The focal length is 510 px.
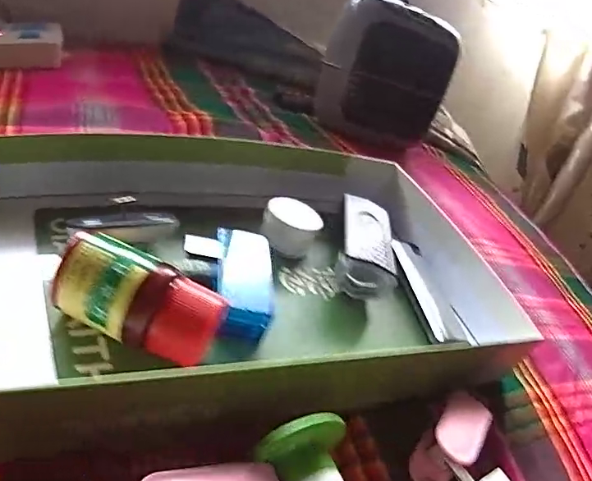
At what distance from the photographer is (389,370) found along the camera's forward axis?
0.569ft

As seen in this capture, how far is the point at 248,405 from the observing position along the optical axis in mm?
149

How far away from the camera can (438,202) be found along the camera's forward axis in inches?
16.06

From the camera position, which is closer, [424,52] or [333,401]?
[333,401]

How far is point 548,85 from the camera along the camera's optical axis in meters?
0.585

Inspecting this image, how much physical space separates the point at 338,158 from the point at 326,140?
0.127 meters

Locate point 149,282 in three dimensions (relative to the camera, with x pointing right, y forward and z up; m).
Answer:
(-0.046, 0.155, -0.013)

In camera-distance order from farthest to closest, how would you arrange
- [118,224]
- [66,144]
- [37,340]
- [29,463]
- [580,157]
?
[580,157], [66,144], [118,224], [37,340], [29,463]

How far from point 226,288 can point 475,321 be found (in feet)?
0.477

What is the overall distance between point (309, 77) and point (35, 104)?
0.294 meters

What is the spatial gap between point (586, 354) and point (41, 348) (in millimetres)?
337

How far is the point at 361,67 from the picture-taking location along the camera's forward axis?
0.407 m

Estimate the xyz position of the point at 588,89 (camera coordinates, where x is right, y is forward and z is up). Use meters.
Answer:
(0.368, 0.549, 0.213)

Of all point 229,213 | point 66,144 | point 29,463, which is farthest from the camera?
point 229,213

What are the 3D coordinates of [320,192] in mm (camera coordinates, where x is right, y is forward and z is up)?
(15, 303, 29)

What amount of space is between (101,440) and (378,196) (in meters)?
0.241

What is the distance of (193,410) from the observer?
0.451ft

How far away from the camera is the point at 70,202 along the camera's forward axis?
0.228 m

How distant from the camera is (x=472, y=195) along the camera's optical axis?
463mm

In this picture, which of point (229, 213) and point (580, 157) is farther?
point (580, 157)

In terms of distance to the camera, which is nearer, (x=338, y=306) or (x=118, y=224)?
(x=118, y=224)

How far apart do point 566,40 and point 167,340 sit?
2.148ft

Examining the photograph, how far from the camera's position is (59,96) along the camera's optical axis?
0.333 m
